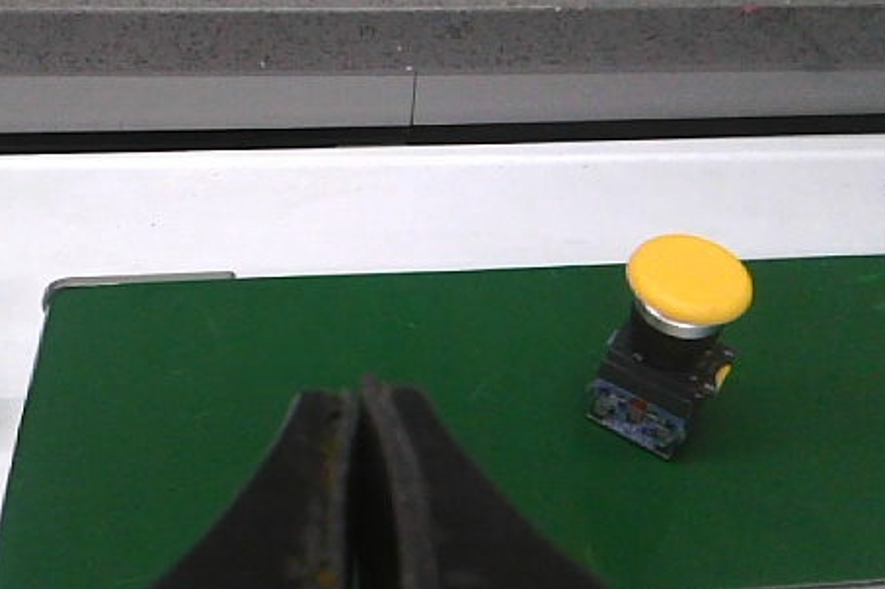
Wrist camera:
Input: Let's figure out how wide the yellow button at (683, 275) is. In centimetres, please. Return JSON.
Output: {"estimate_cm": 3.9}
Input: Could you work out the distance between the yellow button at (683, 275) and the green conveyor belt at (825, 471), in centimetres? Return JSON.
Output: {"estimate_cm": 9.4}
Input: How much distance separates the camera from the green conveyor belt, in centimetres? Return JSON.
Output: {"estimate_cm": 34.0}
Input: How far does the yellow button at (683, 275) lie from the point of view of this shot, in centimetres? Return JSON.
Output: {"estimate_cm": 31.7}
